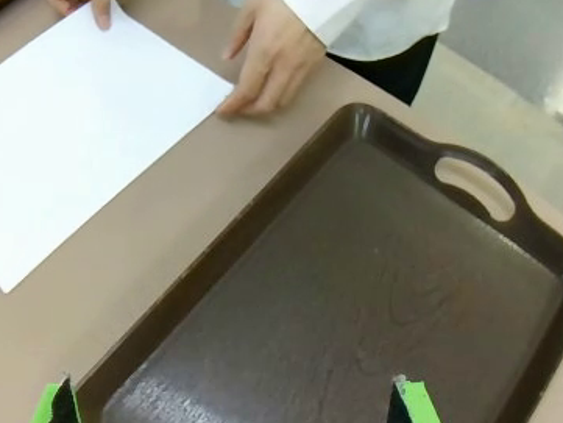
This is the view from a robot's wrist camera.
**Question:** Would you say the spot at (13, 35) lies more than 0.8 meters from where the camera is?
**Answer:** No.

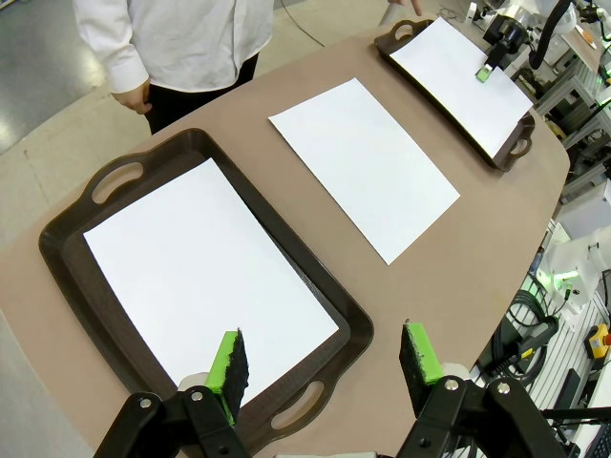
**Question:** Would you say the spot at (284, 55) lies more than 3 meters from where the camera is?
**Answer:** No.

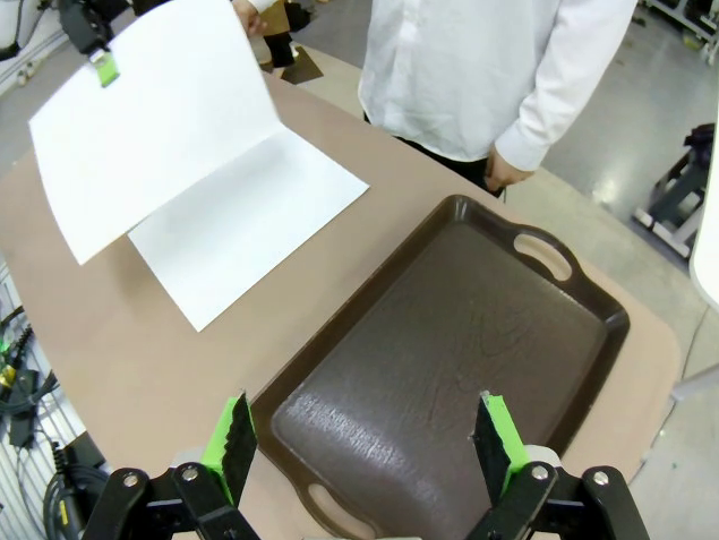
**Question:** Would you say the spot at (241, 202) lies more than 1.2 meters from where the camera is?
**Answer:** No.

